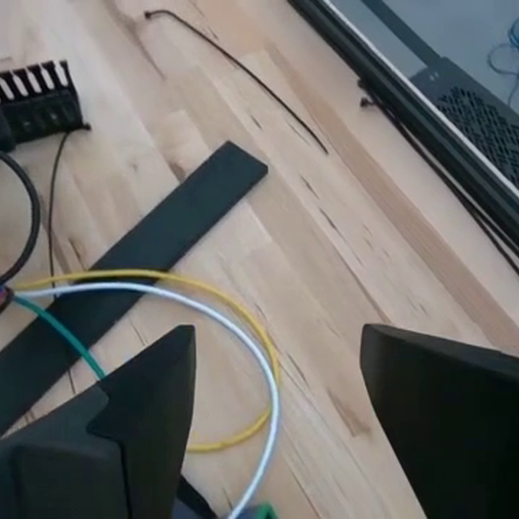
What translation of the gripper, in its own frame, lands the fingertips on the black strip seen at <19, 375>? left by 18.1cm, then down by 15.7cm, then forward by 21.7cm
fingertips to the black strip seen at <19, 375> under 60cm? yep
